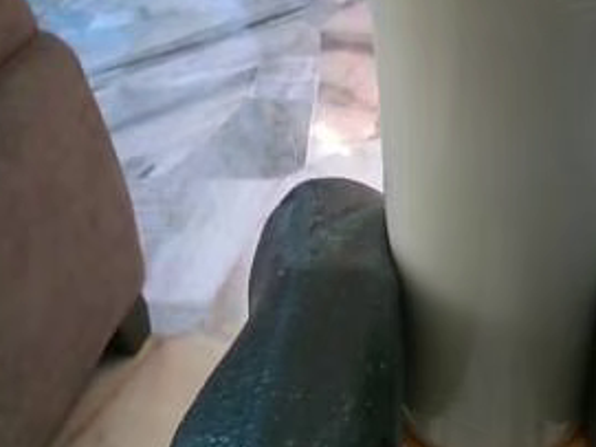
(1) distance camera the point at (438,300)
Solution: 3.1 in
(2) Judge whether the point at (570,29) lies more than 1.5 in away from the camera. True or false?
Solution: true
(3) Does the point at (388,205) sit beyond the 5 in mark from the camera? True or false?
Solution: false
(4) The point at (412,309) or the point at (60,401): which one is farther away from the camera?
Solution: the point at (60,401)
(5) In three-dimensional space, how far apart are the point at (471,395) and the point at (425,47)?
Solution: 1.4 in
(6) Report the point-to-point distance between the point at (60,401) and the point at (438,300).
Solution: 40.0 in
